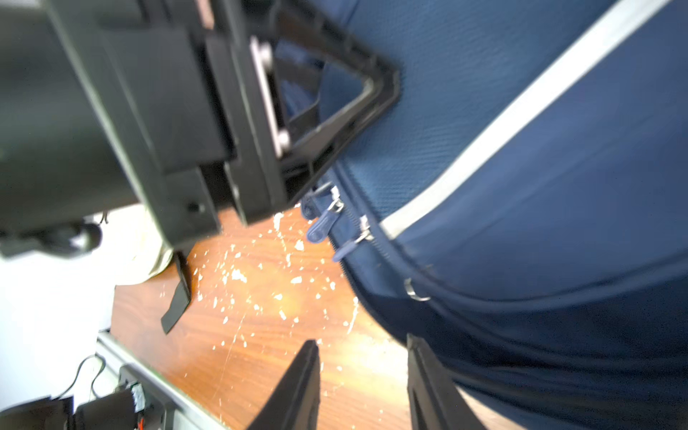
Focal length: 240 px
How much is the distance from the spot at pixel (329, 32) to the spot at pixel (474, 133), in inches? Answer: Somewhere around 3 inches.
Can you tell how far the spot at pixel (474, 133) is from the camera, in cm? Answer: Estimated at 12 centimetres.
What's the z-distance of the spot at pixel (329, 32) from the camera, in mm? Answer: Its depth is about 114 millimetres.
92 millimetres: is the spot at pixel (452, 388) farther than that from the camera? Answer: no
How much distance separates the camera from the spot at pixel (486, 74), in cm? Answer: The depth is 12 centimetres.
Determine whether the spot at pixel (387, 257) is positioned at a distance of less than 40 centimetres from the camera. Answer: yes
